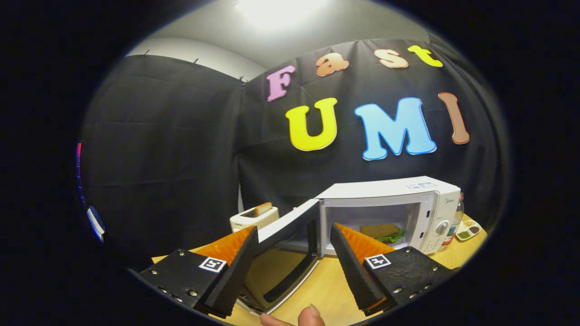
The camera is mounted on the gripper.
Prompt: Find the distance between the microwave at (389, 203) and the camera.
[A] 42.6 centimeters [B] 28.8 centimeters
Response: B

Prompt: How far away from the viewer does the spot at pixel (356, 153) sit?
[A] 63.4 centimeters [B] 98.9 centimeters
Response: A

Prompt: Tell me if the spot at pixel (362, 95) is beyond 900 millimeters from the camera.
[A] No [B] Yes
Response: A

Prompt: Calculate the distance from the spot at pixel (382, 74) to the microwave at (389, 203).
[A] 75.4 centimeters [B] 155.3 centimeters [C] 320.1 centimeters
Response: A

